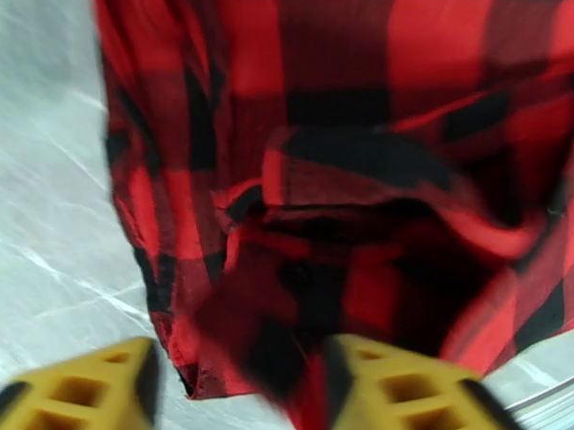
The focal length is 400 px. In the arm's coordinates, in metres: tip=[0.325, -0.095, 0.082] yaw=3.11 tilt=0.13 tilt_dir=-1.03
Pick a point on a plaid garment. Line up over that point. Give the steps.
Plaid garment: pixel (369, 93)
Going straight down, the gripper lands at: (263, 227)
Gap right in the image ≈ 0.036 m
Gap up in the image ≈ 0.049 m
Image right, in the arm's axes = (cos(yaw), sin(yaw)) = (cos(3.11), sin(3.11)) = (-1.000, 0.032)
Image up, in the arm's axes = (-sin(yaw), cos(yaw)) = (-0.032, -1.000)
Move = gap right × image right + gap up × image up = 0.036 × (-1.000, 0.032) + 0.049 × (-0.032, -1.000) = (-0.038, -0.048) m
Goal = tip + move = (0.325, -0.095) + (-0.038, -0.048) = (0.287, -0.143) m
Distance to move = √((-0.038)² + (-0.048)²) = 0.061 m
Lined up already (within 0.02 m)? 0.061 ≥ 0.02, so no
